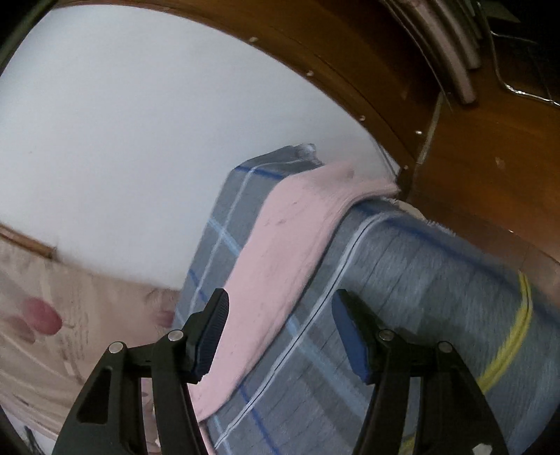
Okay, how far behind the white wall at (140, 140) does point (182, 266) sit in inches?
~5 in
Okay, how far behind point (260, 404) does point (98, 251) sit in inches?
~5 in
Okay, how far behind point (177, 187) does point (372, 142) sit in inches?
~5 in
